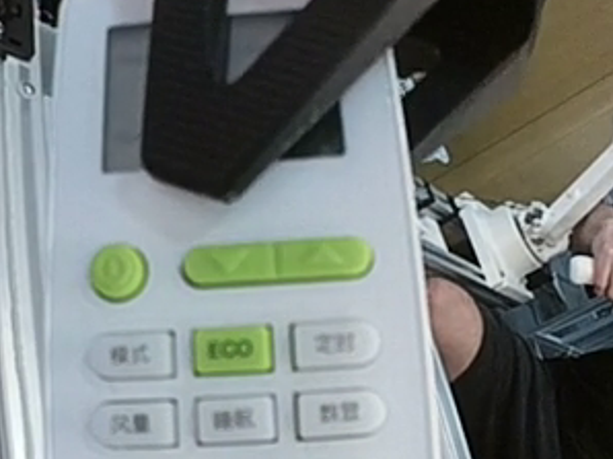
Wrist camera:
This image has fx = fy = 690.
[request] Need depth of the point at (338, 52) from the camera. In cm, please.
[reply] It's about 9.1 cm away.
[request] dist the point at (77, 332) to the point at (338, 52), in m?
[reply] Straight line: 0.052 m.
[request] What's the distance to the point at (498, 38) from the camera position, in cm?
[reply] Around 14.2 cm.
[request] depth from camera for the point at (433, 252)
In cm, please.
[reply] I'd say 83.5 cm.
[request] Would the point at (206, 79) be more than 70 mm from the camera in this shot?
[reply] Yep.
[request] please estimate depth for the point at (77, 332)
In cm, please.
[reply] 9.1 cm.
